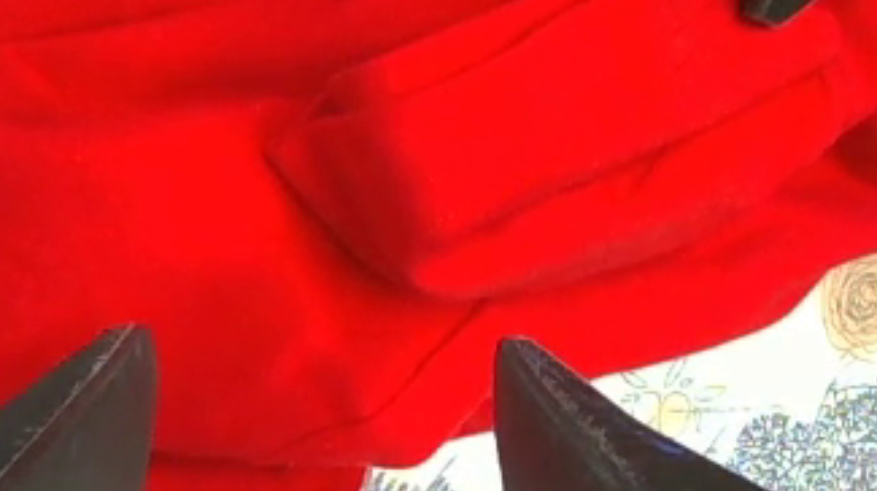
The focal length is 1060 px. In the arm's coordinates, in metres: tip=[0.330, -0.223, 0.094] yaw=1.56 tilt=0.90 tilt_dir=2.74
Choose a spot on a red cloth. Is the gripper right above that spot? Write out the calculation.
Red cloth: at (325, 52)
Spot straight below the gripper: (240, 325)
Offset right in the image ≈ 0.022 m
Offset up in the image ≈ 0.047 m
Image right, in the arm's axes = (cos(yaw), sin(yaw)) = (cos(1.56), sin(1.56)) = (0.011, 1.000)
Image up, in the arm's axes = (-sin(yaw), cos(yaw)) = (-1.000, 0.011)
Move = offset right · image right + offset up · image up = 0.022 · (0.011, 1.000) + 0.047 · (-1.000, 0.011) = (-0.047, 0.023) m
Goal = tip + move = (0.330, -0.223) + (-0.047, 0.023) = (0.283, -0.200) m
Length of the move = √((-0.047)² + 0.023²) = 0.052 m
Lined up (within 0.02 m)? 0.052 ≥ 0.02, so no
